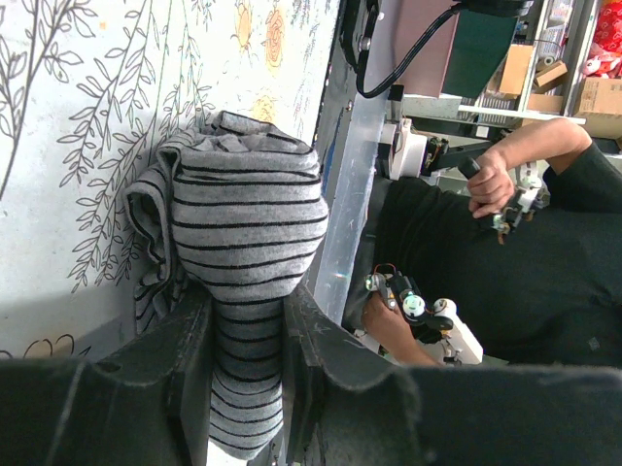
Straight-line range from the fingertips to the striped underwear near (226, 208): 5 cm.
